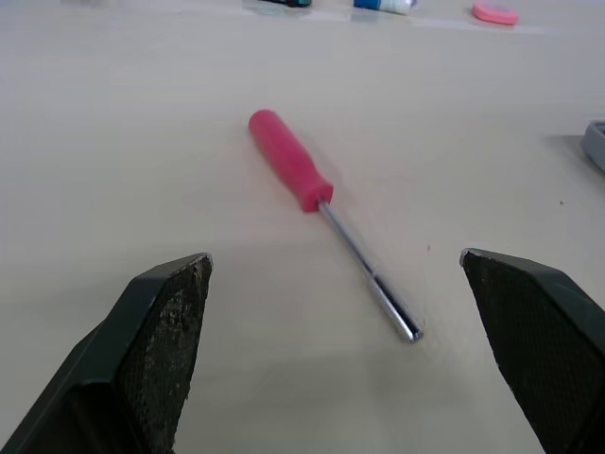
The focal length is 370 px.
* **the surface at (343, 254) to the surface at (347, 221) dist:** 0.02 m.
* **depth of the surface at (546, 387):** 0.07 m.
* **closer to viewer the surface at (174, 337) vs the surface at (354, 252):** The surface at (174, 337).
